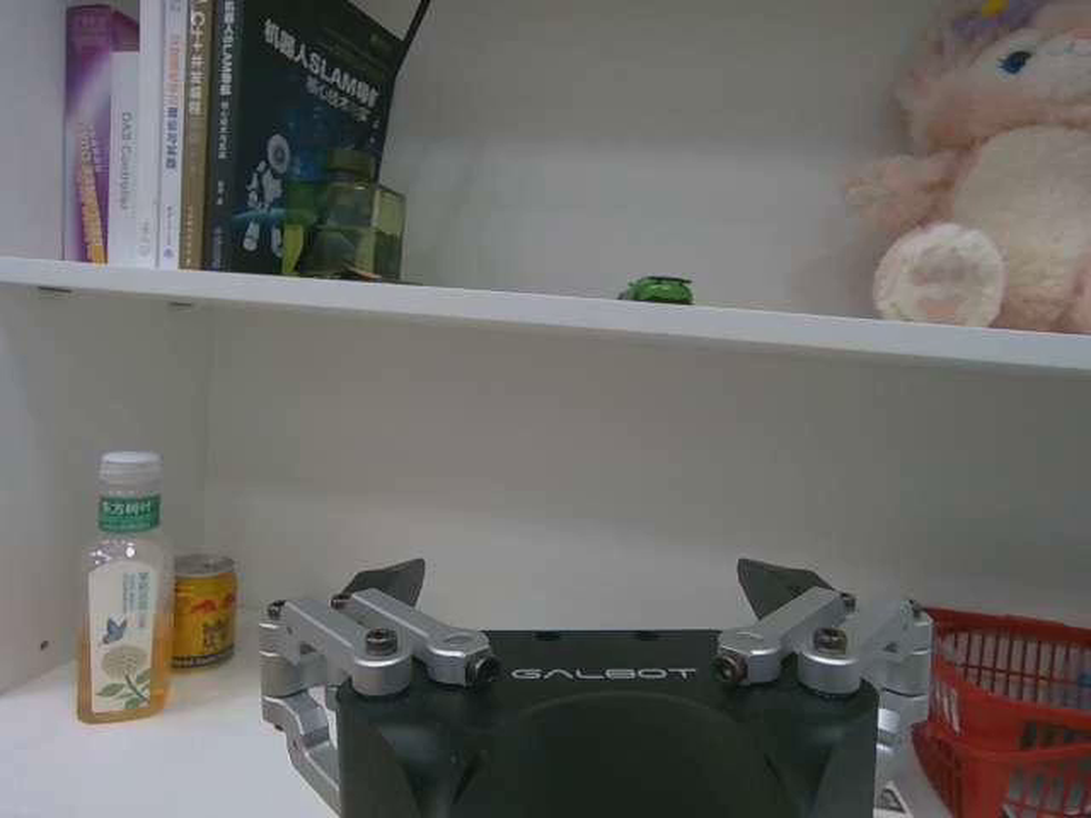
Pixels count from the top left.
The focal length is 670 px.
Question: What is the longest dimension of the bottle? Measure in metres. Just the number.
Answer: 0.203

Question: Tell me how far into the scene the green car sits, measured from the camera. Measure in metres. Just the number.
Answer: 0.443

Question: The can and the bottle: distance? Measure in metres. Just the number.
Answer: 0.106

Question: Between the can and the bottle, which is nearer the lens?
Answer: bottle

